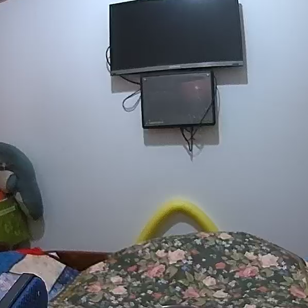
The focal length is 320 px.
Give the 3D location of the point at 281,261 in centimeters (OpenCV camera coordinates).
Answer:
(34.6, 29.1, 78.8)

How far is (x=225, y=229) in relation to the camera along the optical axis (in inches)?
67.29

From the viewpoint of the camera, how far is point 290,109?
1.583 metres

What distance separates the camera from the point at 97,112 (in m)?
1.825

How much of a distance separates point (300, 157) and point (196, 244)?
990 mm

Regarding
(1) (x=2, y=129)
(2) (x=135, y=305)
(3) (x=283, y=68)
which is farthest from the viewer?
(1) (x=2, y=129)

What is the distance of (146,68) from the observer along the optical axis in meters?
1.667

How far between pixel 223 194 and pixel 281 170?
13.53 inches

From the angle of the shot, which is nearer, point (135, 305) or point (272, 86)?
point (135, 305)

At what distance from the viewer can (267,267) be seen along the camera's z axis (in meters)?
0.779

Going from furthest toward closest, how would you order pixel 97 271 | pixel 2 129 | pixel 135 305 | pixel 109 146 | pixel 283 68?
pixel 2 129 → pixel 109 146 → pixel 283 68 → pixel 97 271 → pixel 135 305

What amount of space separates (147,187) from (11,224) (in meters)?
0.857

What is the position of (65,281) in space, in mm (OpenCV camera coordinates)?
(-354, 486, 1147)

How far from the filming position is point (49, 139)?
1904 mm

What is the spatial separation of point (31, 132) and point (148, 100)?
80.3cm

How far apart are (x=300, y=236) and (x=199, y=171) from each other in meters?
0.690

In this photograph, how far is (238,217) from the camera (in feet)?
5.545

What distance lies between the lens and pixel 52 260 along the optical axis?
1221mm

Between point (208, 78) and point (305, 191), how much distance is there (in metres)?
0.802

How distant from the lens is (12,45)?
76.37 inches

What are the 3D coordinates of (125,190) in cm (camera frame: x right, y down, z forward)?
(-16.3, 20.7, 181.7)

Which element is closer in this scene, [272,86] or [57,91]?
[272,86]
